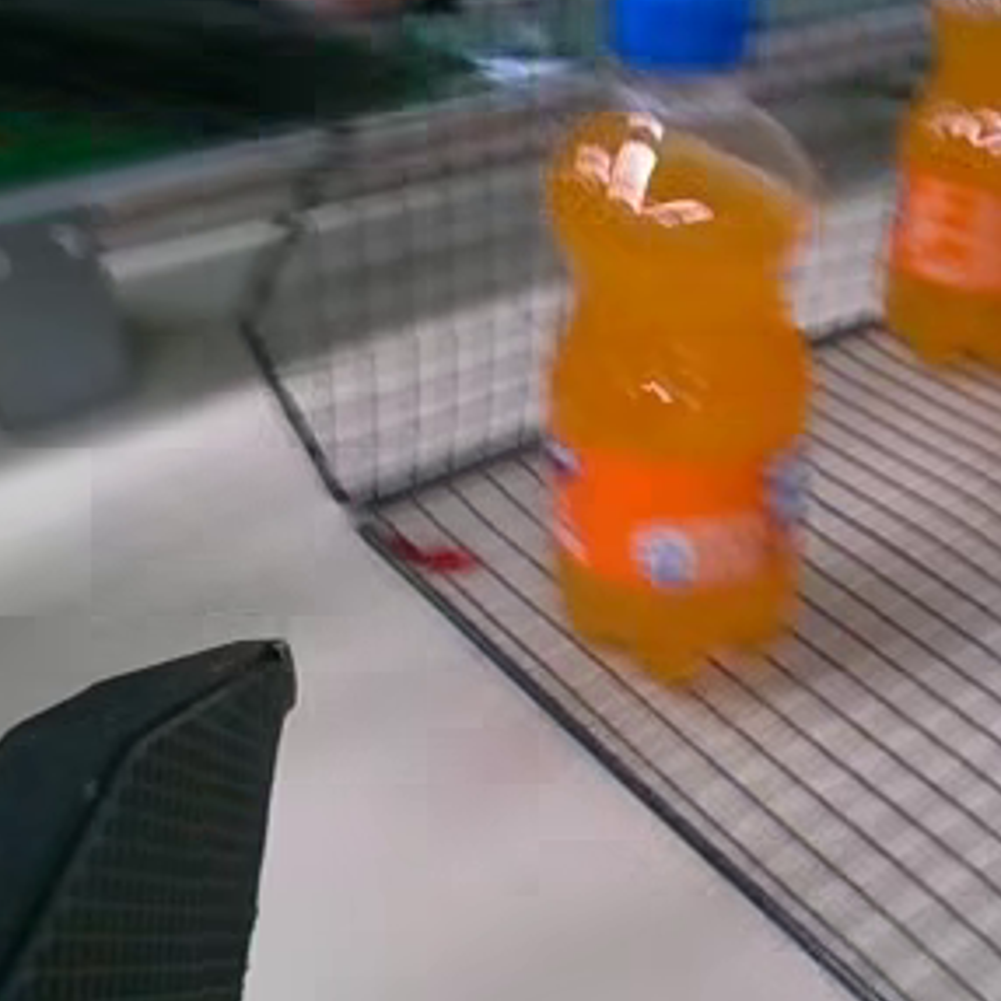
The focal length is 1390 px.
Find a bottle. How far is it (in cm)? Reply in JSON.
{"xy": [677, 187], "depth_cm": 29.7}
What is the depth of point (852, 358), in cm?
49.4
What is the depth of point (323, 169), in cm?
45.1
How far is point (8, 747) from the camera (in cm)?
7.5
